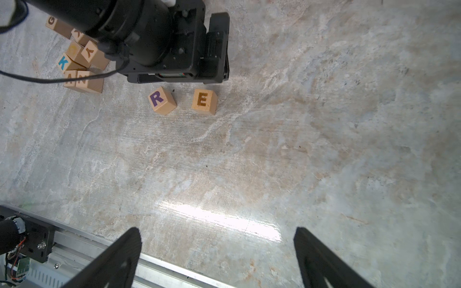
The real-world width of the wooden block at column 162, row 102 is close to 3.7 centimetres.
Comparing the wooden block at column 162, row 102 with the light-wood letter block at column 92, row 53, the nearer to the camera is the wooden block.
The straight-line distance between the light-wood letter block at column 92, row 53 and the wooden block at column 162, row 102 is 18.0 centimetres.
